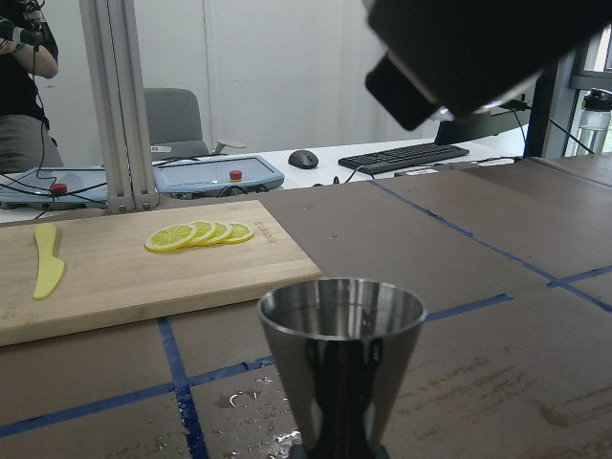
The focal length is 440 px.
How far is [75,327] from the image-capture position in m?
0.374

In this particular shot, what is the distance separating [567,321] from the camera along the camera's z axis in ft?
1.337

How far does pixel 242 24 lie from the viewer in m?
2.425

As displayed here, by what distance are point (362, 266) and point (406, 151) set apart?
97.6 cm

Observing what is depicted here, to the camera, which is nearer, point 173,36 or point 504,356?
point 504,356

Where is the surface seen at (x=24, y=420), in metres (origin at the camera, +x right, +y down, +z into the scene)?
(-0.186, 0.124, 0.292)

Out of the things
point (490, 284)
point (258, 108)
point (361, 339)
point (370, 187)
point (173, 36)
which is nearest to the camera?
point (361, 339)

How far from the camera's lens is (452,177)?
840mm

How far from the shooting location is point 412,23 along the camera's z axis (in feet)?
0.249

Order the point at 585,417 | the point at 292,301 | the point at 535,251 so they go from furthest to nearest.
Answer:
1. the point at 535,251
2. the point at 585,417
3. the point at 292,301

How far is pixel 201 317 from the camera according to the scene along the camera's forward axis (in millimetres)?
403

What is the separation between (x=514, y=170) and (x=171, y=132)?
5.346 feet

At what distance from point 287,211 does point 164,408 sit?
0.391 meters

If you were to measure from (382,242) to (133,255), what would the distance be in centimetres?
29.4

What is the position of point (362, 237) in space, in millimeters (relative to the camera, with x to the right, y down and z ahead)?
(73, 7, 575)

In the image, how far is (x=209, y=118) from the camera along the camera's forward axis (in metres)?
2.536

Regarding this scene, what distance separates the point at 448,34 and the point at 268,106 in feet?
8.821

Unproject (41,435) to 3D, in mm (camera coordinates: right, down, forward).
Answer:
(-168, 129, 281)

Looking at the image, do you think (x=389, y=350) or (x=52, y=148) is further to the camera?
(x=52, y=148)

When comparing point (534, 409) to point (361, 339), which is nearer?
point (361, 339)

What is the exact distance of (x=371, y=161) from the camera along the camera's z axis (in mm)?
1278

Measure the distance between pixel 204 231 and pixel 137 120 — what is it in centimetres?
19.6

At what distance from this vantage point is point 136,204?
0.625m
